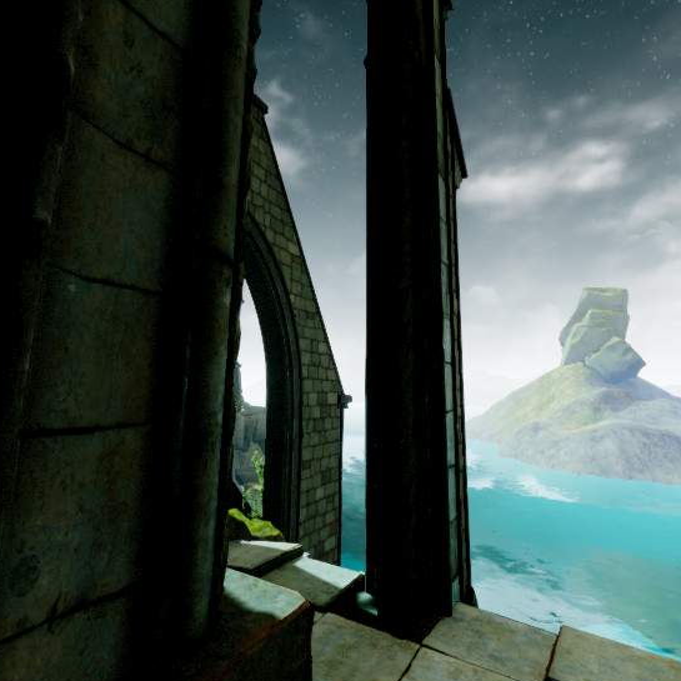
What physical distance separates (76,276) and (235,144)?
0.85 m

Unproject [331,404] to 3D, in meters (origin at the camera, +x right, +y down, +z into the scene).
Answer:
(-0.25, 1.54, 9.88)

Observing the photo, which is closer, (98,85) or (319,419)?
(98,85)

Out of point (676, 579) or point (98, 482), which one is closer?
point (98, 482)

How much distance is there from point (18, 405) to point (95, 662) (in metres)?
0.67

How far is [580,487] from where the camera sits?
122ft

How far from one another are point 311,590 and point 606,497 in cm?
4062

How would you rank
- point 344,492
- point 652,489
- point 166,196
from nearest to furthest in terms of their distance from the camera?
point 166,196
point 652,489
point 344,492

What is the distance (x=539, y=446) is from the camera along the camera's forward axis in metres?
44.7

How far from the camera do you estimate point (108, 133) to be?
3.42 feet

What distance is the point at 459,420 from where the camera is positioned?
451 cm

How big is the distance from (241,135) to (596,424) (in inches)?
2020

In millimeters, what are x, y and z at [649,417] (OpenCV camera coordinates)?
(32722, 8119, 44785)

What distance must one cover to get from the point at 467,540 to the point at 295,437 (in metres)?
4.77

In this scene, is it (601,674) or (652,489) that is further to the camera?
(652,489)

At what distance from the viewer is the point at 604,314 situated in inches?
2691

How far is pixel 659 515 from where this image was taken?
32.0 m

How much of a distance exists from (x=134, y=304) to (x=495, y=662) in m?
3.39

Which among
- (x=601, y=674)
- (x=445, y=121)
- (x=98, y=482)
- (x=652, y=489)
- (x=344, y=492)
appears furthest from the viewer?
(x=344, y=492)

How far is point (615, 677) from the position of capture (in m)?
2.78

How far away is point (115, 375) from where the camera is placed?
41.2 inches

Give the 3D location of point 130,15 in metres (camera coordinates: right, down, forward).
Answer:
(-0.63, -0.97, 1.11)

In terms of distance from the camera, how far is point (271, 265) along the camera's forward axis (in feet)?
26.7
